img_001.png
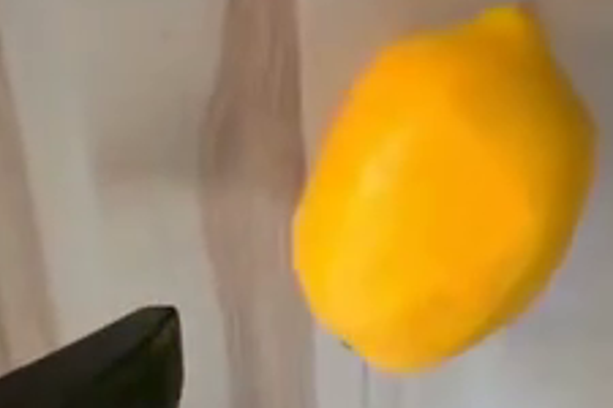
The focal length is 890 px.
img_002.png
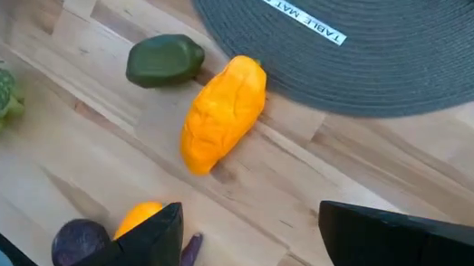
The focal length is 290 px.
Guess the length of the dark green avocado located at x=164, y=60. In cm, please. About 7.2cm.
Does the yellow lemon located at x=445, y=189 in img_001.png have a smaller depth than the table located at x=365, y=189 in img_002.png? Yes.
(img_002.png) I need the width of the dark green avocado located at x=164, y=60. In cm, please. About 4.6cm.
